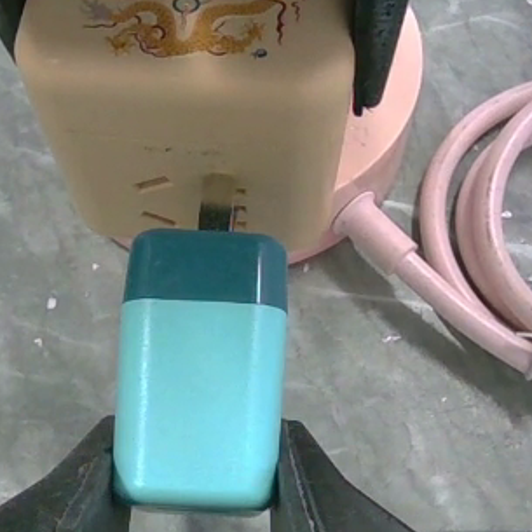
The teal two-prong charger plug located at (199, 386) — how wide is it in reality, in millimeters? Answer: 26 millimeters
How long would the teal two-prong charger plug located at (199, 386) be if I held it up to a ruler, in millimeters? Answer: 44 millimeters
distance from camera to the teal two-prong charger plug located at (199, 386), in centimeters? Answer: 11.7 centimeters
